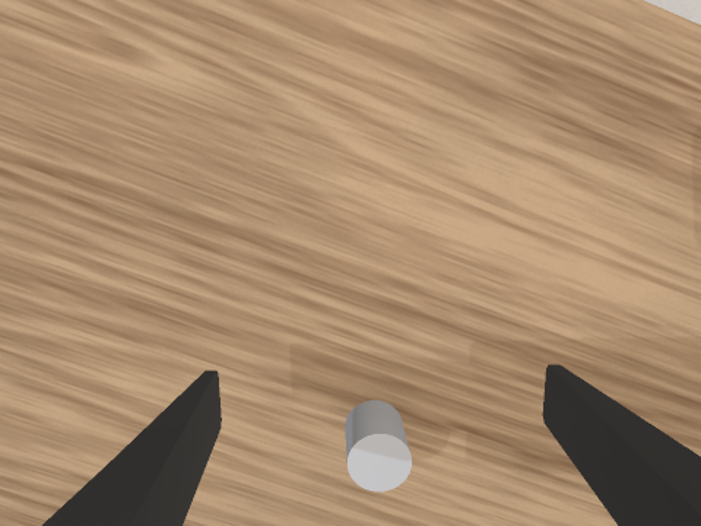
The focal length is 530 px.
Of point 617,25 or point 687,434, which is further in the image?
point 687,434

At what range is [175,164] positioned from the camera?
0.140m

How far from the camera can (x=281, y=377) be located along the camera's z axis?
154 millimetres

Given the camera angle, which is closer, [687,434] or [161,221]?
[161,221]

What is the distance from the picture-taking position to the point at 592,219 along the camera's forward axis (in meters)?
0.148

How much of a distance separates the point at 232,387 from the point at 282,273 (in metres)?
0.038

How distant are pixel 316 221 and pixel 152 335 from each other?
0.189 ft

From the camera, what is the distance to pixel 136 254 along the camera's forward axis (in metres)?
0.145

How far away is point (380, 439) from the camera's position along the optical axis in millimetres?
139

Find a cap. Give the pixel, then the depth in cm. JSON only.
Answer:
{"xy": [377, 446], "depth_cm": 13.9}

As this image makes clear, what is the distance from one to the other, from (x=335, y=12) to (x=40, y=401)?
0.137 meters

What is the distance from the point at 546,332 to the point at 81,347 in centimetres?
13.5

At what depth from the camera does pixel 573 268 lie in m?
0.151

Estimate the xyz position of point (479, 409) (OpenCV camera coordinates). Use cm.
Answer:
(3.9, 4.4, 15.9)

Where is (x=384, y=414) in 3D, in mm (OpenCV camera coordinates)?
(10, 43, 149)

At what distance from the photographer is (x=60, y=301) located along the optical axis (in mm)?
147

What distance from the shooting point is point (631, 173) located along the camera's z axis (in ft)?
0.477
